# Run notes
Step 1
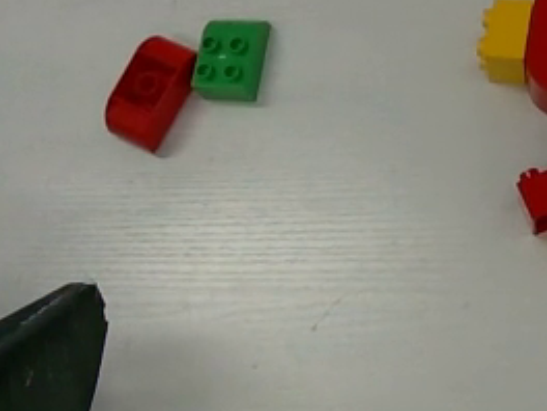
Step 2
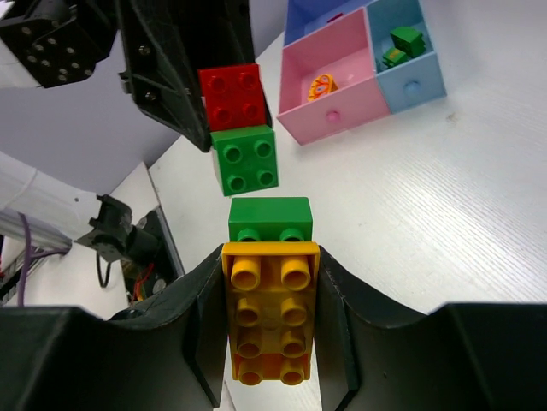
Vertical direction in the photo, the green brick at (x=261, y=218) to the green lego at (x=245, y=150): up.
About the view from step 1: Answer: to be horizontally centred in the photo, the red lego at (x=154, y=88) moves right.
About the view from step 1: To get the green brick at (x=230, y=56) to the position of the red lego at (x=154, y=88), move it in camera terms 1.6 inches to the left, 0.7 inches down and 0.0 inches forward.
